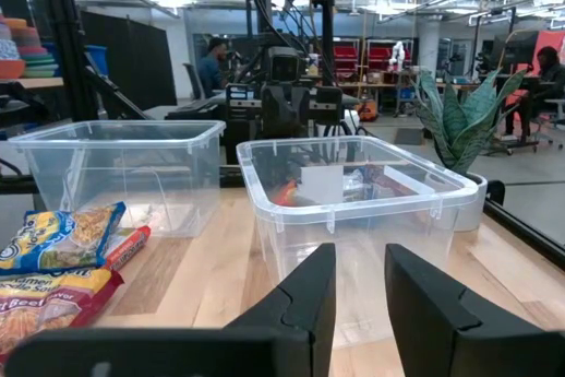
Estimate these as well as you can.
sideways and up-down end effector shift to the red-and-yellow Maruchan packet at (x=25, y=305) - left: 26.4 cm and down: 13.0 cm
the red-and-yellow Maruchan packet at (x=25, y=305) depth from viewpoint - 29.5 cm
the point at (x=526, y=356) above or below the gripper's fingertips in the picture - below
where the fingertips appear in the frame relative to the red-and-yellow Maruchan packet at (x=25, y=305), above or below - above
